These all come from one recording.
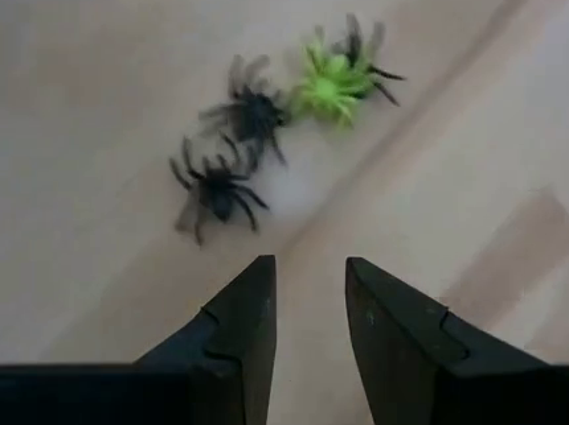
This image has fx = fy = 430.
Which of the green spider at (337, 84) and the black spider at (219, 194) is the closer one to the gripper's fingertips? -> The black spider.
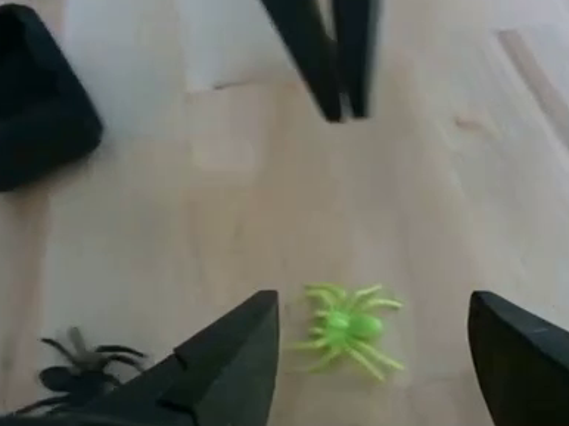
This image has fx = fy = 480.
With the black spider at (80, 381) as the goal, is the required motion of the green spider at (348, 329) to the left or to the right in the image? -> Left.
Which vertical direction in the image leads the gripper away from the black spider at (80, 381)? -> Up.
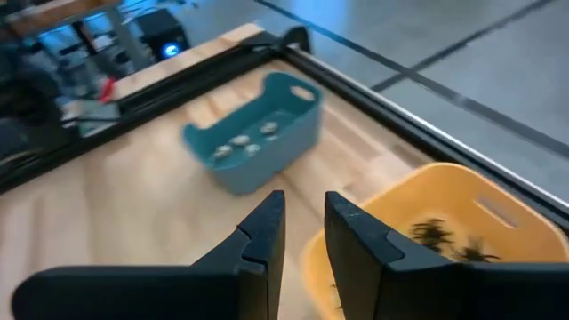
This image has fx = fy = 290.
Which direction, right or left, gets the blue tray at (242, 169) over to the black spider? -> Right.
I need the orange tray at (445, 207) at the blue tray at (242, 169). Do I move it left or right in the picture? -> Left.
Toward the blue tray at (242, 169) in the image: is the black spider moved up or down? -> Up.
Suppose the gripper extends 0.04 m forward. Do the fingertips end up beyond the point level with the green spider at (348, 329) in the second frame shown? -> Yes.
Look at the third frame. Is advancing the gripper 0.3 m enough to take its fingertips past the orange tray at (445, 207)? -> Yes.
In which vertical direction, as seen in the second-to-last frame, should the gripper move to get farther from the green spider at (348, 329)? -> Up.
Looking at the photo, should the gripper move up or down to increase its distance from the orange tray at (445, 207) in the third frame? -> Up.
